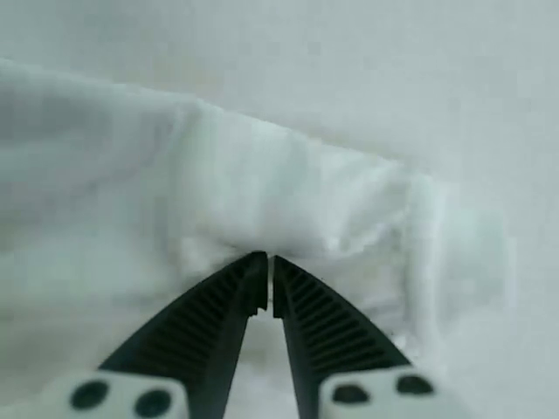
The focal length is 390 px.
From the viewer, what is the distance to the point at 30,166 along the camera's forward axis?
12.7cm

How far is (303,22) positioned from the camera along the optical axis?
0.417 ft

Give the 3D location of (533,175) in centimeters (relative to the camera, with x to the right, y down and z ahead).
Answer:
(8.5, -1.2, 13.7)

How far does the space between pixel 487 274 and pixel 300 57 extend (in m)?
0.10

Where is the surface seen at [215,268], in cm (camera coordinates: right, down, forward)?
(-2.5, 2.0, 13.4)

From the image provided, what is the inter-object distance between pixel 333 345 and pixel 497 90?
0.332 feet

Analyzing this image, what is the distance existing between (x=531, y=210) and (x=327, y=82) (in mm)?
84

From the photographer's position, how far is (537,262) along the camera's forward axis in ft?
0.46

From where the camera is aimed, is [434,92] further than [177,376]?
Yes

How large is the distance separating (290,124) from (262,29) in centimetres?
3.1

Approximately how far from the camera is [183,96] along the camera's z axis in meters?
0.13

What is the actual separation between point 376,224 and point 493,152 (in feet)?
0.16

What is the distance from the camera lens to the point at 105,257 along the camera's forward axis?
13.4cm

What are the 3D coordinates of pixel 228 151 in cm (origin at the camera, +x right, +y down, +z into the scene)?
(-2.0, -1.9, 12.8)

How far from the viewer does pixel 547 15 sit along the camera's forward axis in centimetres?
12.9

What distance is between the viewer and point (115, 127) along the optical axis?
0.409ft

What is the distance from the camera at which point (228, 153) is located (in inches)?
5.03

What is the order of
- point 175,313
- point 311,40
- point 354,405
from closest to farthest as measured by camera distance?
point 354,405 → point 175,313 → point 311,40

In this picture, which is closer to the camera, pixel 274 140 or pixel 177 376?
pixel 177 376

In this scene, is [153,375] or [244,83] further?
[244,83]

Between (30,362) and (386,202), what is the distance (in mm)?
136

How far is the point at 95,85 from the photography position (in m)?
0.12

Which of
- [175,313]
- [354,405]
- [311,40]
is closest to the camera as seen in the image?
[354,405]
